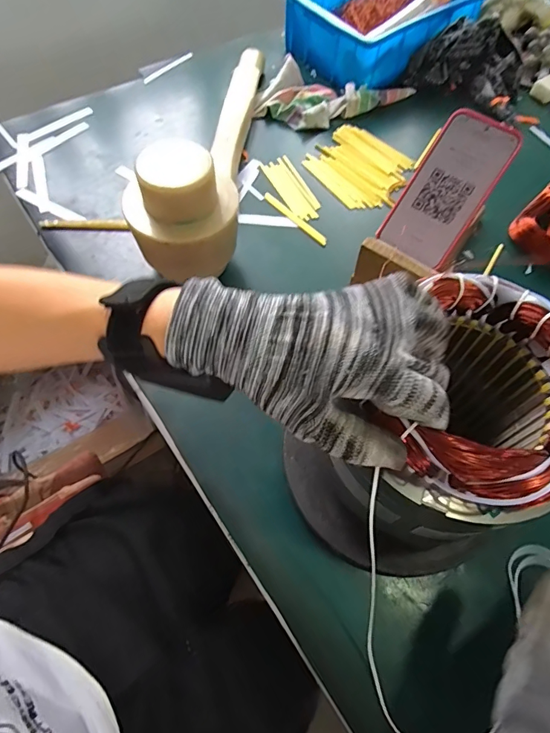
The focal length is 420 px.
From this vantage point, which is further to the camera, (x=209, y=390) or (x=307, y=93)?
(x=307, y=93)

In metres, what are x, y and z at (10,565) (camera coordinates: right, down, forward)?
(-0.271, 0.204, 0.436)

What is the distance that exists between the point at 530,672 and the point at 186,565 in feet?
1.181

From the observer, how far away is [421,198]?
471 mm

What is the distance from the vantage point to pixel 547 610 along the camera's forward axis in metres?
0.237

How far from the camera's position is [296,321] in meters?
0.215

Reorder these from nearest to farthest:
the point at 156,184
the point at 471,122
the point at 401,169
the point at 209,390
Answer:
the point at 209,390
the point at 156,184
the point at 471,122
the point at 401,169

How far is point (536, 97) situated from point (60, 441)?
1103 mm

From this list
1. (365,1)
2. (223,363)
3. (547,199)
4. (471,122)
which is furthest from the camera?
(365,1)

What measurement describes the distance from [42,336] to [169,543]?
326 mm

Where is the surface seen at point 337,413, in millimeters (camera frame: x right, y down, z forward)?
(32, 25, 220)

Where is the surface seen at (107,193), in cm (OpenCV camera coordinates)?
(-21.5, -22.1, 54.4)

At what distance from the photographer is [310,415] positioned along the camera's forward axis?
214 millimetres

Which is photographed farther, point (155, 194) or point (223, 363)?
point (155, 194)

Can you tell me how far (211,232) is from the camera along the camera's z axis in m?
0.404

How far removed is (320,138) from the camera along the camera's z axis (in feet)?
2.042

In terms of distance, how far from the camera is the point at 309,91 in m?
0.642

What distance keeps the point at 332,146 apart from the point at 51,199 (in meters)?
0.385

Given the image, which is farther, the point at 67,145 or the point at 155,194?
the point at 67,145

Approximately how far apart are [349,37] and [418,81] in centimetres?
13.2

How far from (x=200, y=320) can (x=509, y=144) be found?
42.0cm

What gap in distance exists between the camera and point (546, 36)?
692 millimetres

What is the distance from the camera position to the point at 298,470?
0.371 meters
